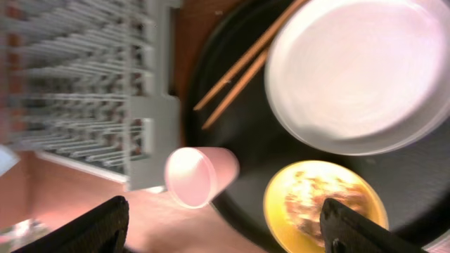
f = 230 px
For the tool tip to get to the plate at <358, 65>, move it 16 cm to the right, 3 cm up and 20 cm forward.
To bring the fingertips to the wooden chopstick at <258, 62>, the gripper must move 5 cm to the right, 2 cm up and 26 cm forward.
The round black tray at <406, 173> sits 25 cm from the gripper's fingertips.
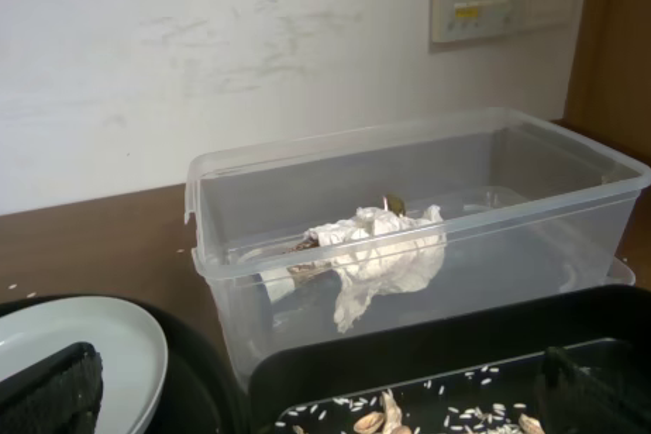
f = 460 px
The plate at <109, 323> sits 32 cm from the gripper's fingertips.
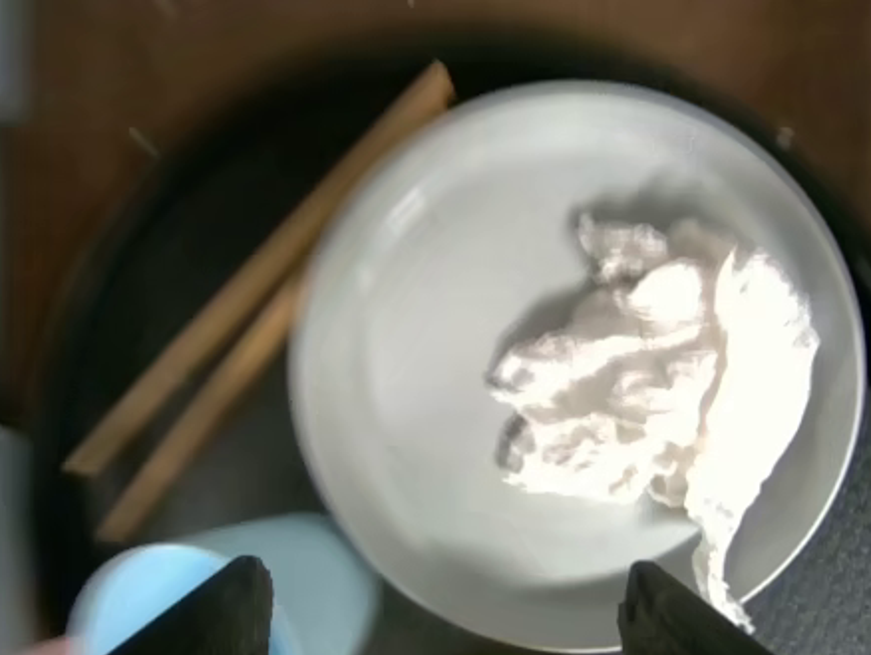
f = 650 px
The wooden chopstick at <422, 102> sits 23 cm from the gripper's fingertips.
